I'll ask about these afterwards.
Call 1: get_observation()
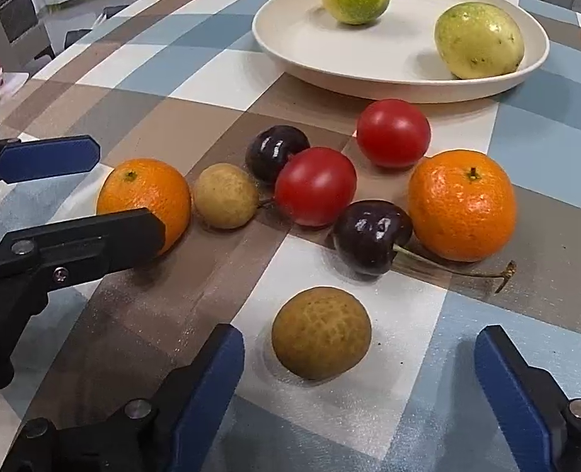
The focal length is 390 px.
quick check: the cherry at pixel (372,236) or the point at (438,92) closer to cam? the cherry at pixel (372,236)
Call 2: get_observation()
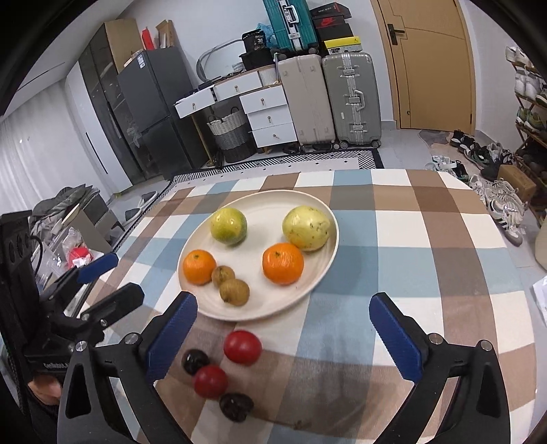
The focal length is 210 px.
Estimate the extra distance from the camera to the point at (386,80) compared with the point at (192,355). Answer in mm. 1133 mm
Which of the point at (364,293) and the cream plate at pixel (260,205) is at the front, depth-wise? the point at (364,293)
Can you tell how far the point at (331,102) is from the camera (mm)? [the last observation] 1206 mm
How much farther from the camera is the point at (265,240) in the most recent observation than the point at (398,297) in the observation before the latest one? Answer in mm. 132 mm
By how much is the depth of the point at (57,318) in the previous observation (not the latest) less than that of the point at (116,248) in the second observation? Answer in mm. 1206 mm
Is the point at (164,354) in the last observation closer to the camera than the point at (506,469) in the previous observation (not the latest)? yes
